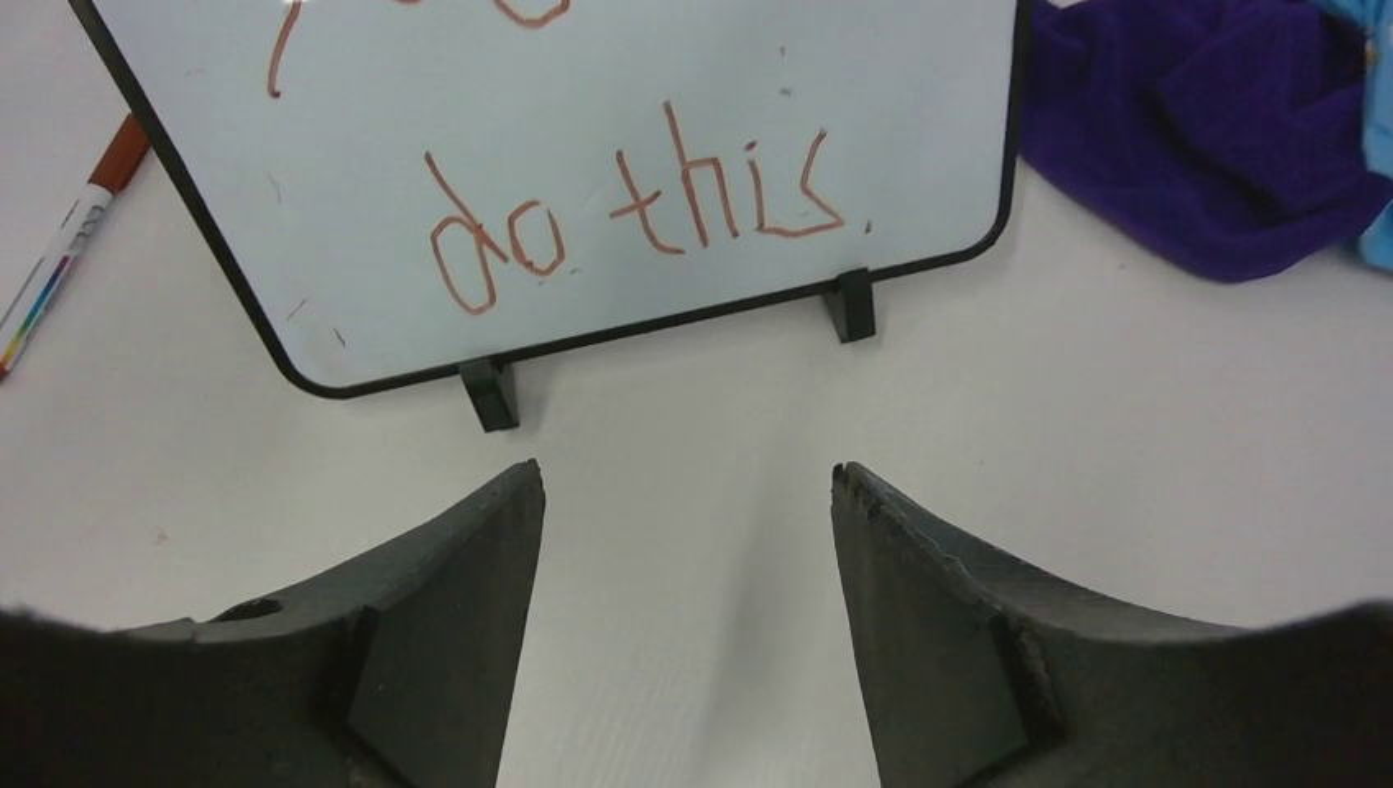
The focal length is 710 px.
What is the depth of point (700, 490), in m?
0.290
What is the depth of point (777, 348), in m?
0.315
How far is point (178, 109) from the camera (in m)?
0.220
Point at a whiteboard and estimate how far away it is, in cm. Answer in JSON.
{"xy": [505, 179], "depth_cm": 24.9}
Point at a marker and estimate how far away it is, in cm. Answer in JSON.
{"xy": [50, 270], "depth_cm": 32.3}
